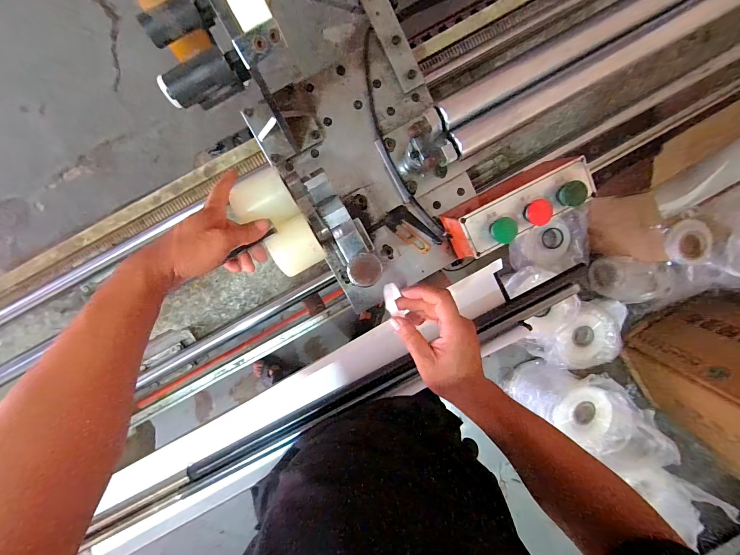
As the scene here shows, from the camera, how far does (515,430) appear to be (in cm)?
40.8

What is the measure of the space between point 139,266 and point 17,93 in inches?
63.58

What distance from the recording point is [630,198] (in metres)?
1.21

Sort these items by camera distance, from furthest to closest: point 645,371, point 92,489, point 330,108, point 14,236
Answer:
point 645,371
point 14,236
point 330,108
point 92,489

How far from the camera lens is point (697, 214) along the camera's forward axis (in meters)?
1.18

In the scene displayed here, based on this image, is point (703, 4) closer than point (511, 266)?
Yes

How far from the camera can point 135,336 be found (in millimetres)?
304

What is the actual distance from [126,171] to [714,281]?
8.692 ft

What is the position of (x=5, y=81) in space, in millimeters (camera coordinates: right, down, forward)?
(-1393, -751, 1204)

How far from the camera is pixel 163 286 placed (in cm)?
32.4

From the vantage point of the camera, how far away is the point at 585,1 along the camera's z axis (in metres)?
0.58

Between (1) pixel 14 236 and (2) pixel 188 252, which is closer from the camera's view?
(2) pixel 188 252

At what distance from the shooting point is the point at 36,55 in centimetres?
118.8

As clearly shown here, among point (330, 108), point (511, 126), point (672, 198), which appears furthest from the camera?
point (672, 198)

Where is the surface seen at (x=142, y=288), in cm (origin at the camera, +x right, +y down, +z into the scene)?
(-21.8, 1.0, 30.1)

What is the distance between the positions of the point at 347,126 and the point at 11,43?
1.56 metres

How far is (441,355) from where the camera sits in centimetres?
34.3

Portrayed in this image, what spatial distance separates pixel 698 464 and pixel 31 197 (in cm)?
331.4

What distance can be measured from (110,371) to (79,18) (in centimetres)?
169.9

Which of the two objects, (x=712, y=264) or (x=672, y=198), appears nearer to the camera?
(x=672, y=198)

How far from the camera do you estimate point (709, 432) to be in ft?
4.45

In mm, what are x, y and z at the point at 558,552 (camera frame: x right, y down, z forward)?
(211, 307, 352)

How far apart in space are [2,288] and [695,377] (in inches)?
85.56
